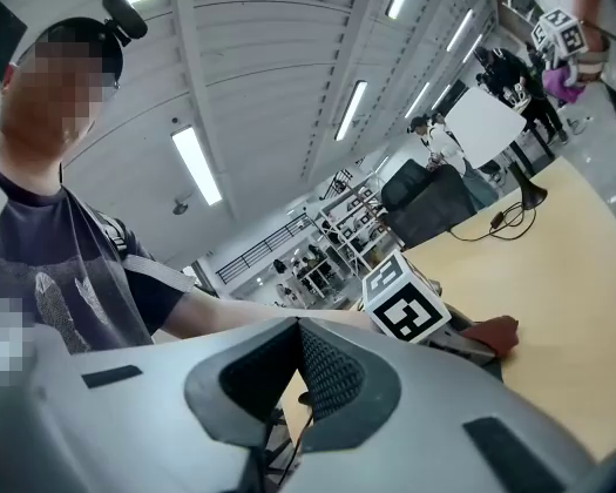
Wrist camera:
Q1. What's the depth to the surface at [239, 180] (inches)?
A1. It's roughly 107.0 inches from the lens.

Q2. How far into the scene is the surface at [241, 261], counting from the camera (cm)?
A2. Roughly 396.9 centimetres from the viewpoint.

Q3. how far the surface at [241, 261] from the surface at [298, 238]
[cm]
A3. About 144.4 centimetres.

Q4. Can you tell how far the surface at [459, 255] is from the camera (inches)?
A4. Around 20.3 inches.

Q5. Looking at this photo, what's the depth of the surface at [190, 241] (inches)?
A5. The camera is 122.6 inches from the surface at [190, 241].

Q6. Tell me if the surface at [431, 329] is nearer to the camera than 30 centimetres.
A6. yes

